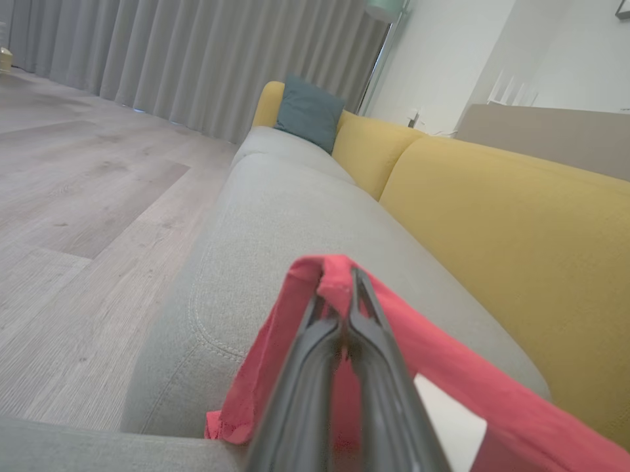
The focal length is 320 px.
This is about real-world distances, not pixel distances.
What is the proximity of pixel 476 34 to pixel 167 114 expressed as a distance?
8.878 ft

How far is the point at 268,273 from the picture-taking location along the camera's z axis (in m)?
0.417

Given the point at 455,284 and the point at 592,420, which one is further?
the point at 455,284

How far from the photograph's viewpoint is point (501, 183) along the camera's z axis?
0.748 m

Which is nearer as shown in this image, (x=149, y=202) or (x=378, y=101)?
(x=149, y=202)

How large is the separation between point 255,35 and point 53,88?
5.622 ft

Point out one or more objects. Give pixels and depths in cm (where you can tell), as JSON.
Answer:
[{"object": "yellow backrest", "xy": [579, 262], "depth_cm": 51.1}, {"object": "red fabric garment", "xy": [447, 380]}, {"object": "teal cushion", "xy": [310, 111], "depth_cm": 238.3}]

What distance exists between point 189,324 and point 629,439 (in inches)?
24.55

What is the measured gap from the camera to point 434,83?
1925 millimetres

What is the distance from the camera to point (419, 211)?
3.469 ft

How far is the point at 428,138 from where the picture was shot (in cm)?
125.5

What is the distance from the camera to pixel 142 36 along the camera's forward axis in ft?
9.528

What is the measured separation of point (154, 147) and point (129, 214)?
1.098m

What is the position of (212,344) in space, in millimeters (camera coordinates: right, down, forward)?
(-98, 105, 313)

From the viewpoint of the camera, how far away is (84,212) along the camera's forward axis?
3.618ft

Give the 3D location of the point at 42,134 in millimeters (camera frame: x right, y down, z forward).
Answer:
(-1324, -497, 1640)

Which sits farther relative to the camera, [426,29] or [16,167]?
[426,29]

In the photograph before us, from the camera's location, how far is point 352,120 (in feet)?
7.377
